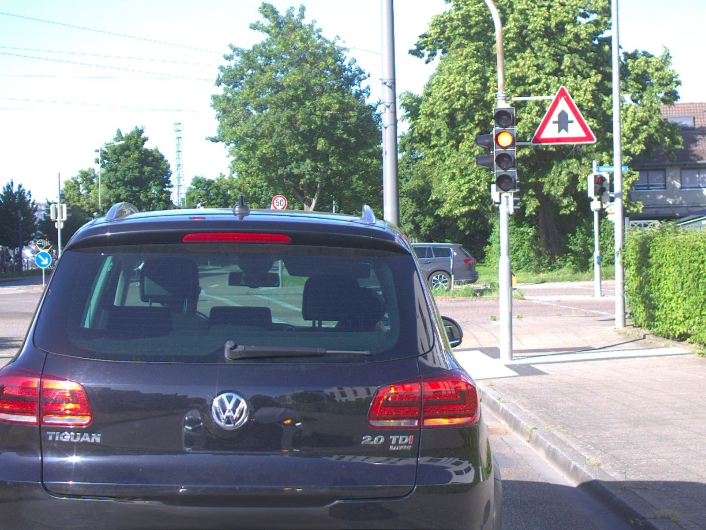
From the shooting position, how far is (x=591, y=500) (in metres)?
9.51

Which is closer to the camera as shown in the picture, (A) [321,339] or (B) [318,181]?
(A) [321,339]

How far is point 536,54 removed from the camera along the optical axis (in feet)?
162

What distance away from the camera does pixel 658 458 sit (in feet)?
34.0

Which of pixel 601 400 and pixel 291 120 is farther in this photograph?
pixel 291 120

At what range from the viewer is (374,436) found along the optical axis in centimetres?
471

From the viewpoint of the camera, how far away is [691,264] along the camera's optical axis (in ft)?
65.5

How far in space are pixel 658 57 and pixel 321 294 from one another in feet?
154

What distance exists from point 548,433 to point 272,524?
734cm

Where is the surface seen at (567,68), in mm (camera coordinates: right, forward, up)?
(7011, 49453, 6366)

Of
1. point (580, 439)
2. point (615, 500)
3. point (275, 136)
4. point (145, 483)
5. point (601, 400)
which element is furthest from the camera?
point (275, 136)

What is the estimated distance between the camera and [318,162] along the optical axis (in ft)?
222

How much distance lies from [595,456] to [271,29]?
6071 cm

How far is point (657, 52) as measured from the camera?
52.0 metres

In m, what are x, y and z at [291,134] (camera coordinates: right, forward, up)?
(-2.74, 67.02, 5.77)

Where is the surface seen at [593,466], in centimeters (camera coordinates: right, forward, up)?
(159, 999, -132)

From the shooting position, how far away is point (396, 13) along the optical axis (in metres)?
51.6

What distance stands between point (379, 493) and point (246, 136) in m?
62.8

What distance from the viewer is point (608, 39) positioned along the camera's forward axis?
53123 mm

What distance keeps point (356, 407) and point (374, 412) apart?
2.9 inches

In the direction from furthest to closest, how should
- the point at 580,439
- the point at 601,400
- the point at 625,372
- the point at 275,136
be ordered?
the point at 275,136, the point at 625,372, the point at 601,400, the point at 580,439

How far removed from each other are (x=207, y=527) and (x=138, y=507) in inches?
8.9

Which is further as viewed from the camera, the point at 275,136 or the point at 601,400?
the point at 275,136
